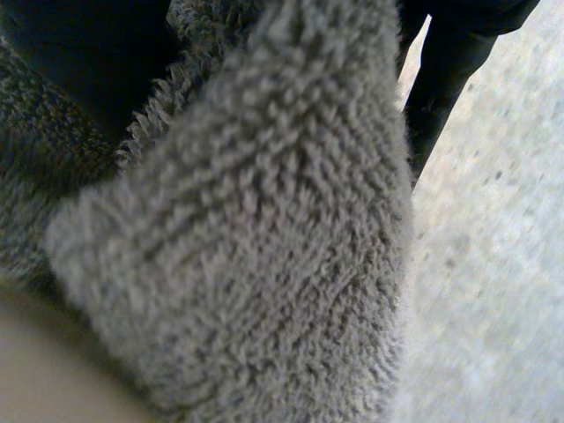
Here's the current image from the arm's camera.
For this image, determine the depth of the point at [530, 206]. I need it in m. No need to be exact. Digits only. 0.47
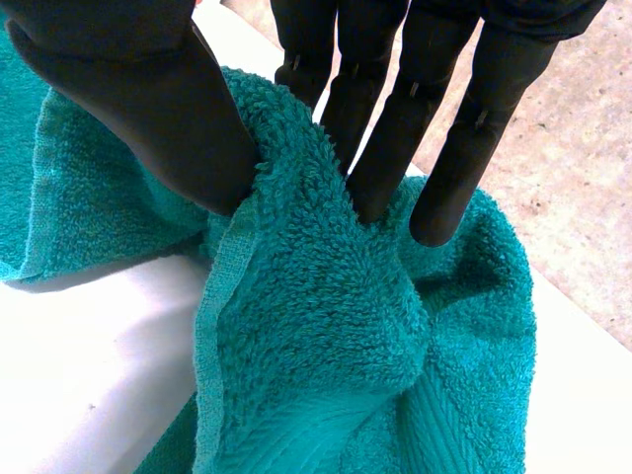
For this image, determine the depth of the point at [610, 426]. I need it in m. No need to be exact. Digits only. 0.34
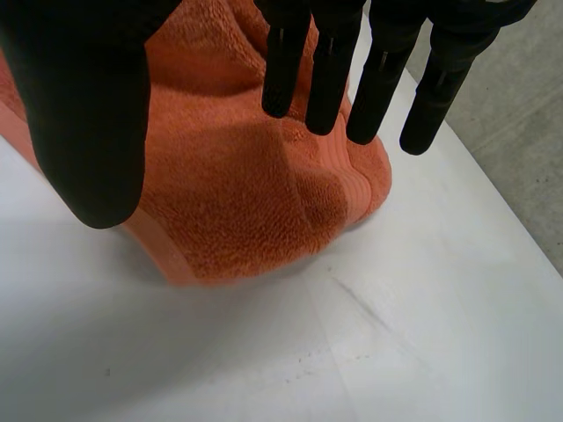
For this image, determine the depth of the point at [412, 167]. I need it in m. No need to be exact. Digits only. 0.38
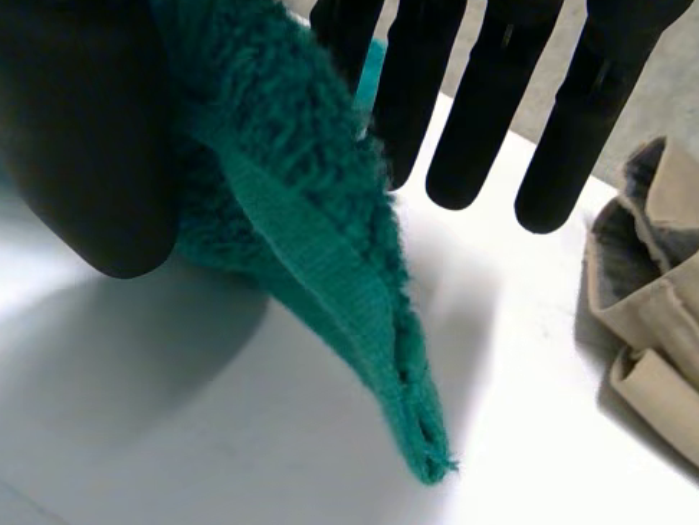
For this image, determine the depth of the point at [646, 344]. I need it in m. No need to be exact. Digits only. 0.17
